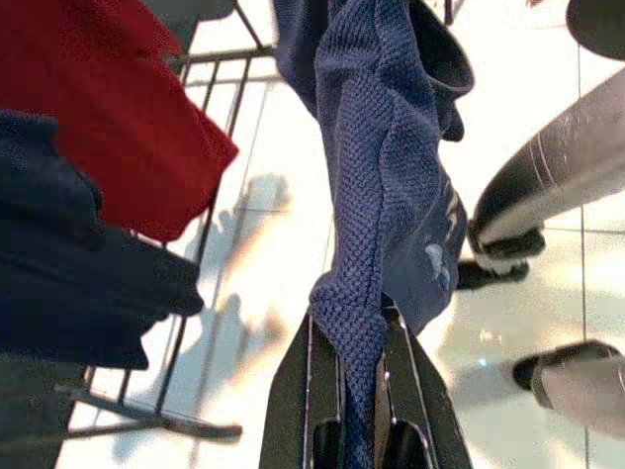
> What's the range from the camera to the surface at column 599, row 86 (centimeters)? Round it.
32 cm
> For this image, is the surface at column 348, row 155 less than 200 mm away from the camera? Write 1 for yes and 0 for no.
1
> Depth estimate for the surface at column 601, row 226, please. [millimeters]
764 mm
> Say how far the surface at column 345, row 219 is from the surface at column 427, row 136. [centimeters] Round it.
4 cm
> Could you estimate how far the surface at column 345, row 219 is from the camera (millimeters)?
95 mm
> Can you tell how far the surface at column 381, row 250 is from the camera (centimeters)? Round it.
9 cm
